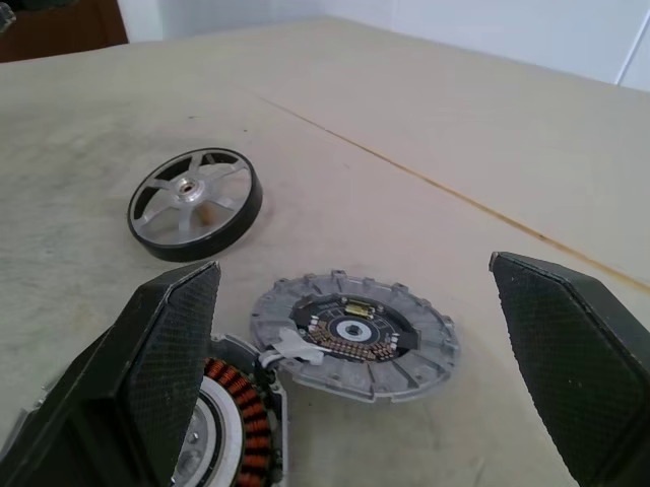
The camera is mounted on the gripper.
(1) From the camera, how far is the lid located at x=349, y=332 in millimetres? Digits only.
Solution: 166
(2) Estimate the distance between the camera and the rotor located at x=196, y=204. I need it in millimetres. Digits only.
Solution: 249
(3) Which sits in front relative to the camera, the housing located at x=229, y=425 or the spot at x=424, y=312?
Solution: housing located at x=229, y=425
